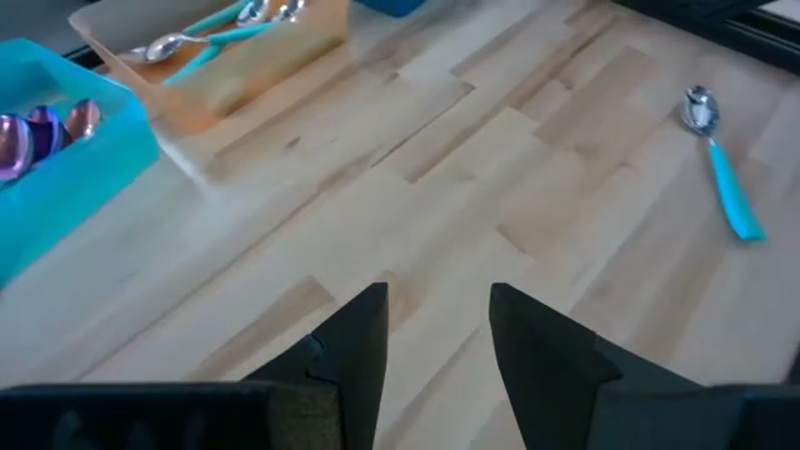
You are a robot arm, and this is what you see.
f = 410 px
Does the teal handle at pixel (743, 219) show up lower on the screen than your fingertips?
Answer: no
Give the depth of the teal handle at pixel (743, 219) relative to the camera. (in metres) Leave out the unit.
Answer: 0.355
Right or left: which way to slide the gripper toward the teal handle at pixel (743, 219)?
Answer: right
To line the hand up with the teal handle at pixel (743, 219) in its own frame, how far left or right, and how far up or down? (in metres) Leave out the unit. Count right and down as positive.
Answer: [0.290, 0.058]
